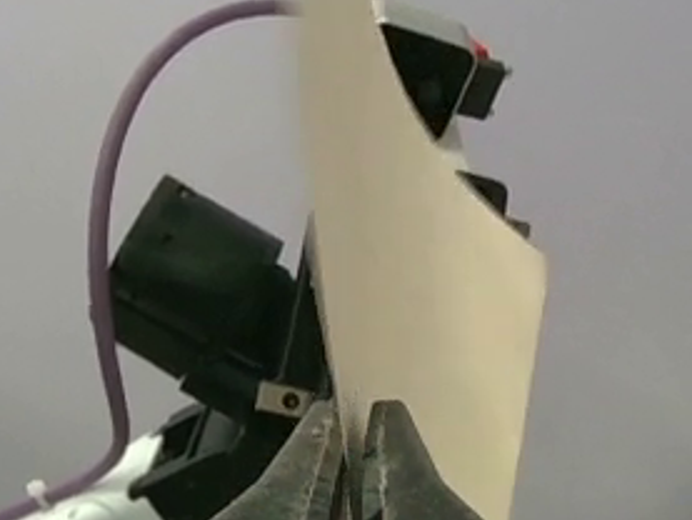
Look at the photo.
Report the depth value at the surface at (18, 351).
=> 0.77 m
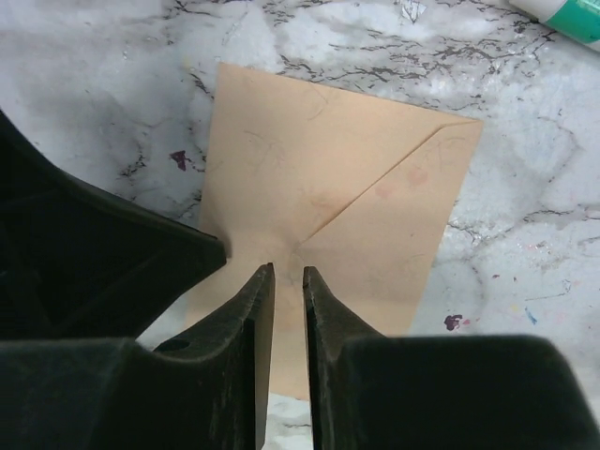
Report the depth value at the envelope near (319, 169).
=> 0.16 m
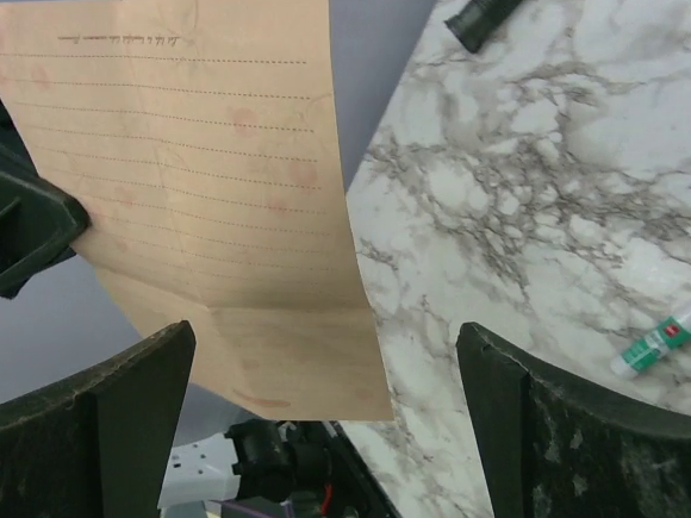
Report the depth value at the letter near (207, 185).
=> 0.15 m
